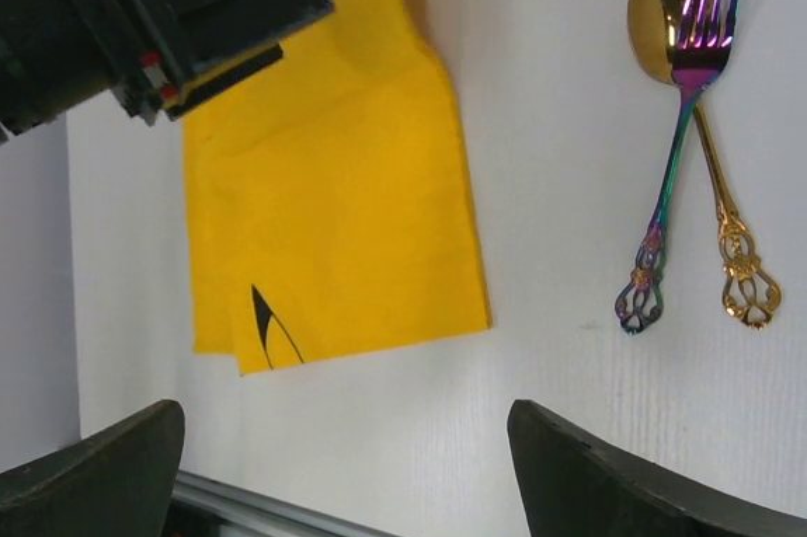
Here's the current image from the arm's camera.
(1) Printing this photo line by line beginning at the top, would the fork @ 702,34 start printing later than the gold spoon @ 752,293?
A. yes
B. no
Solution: B.
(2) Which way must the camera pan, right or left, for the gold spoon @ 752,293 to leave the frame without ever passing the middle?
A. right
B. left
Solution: B.
